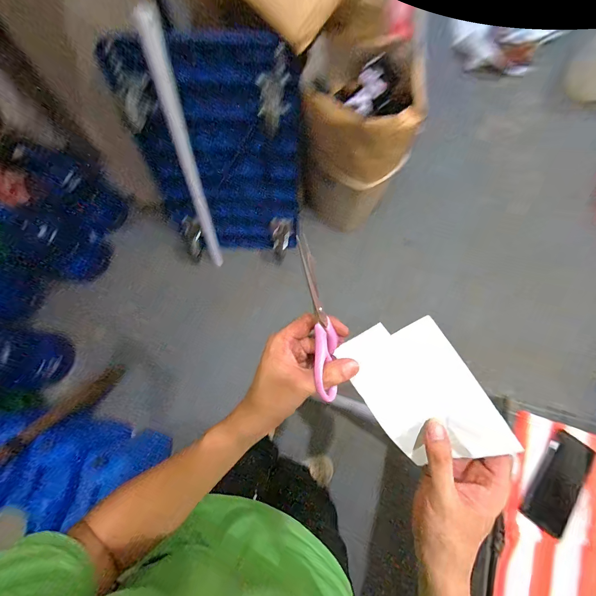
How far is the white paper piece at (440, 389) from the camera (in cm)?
28.2
